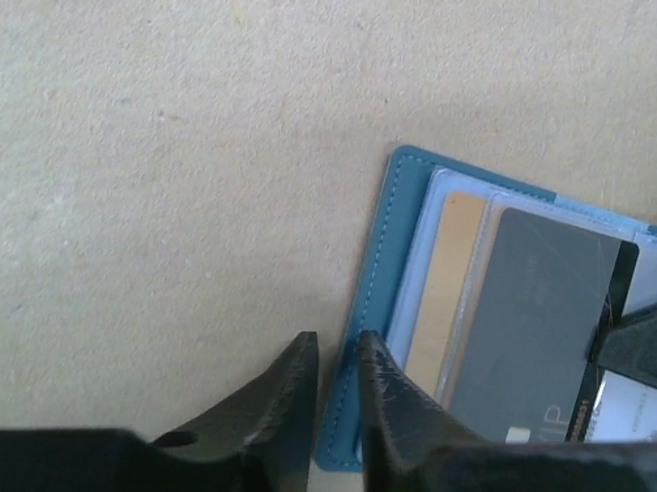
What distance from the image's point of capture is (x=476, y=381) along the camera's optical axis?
6.44 inches

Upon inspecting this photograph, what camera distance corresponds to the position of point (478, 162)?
164 millimetres

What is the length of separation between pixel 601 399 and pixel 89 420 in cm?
16.7

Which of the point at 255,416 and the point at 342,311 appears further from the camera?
the point at 342,311

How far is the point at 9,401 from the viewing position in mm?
136

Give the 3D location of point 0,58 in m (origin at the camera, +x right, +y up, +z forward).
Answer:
(-0.080, 0.046, 0.130)

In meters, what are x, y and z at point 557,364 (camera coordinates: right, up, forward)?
(0.079, -0.041, 0.168)

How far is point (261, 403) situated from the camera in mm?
90

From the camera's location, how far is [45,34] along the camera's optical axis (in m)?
0.132

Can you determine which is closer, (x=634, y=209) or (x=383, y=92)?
(x=383, y=92)

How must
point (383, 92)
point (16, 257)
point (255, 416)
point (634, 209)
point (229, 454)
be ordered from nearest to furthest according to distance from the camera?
point (229, 454), point (255, 416), point (16, 257), point (383, 92), point (634, 209)

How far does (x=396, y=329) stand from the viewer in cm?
15.7

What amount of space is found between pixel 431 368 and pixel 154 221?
9.4 cm

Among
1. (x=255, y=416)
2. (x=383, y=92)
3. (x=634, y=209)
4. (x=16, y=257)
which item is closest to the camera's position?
(x=255, y=416)

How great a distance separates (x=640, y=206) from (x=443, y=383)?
0.335 feet

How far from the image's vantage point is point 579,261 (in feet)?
0.547

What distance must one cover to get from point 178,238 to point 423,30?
0.097 meters

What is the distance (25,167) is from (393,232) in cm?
10.0

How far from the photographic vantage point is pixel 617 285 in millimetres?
170

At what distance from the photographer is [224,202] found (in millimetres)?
146

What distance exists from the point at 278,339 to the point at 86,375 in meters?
0.052

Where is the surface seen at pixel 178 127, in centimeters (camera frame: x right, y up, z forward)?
(-4.0, 3.2, 14.1)

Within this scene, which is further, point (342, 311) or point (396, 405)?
point (342, 311)
